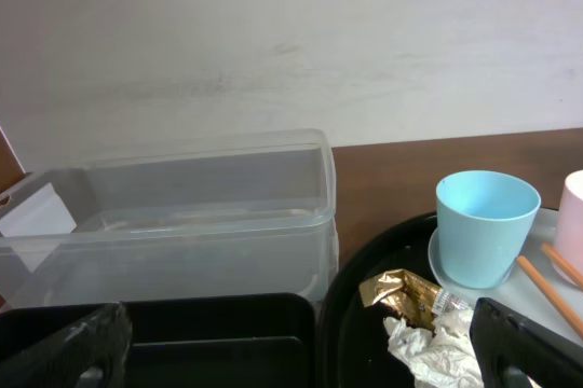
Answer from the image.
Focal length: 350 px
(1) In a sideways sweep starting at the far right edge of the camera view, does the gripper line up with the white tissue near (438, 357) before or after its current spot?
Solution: Before
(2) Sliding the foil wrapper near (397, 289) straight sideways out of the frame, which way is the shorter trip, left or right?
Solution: Right
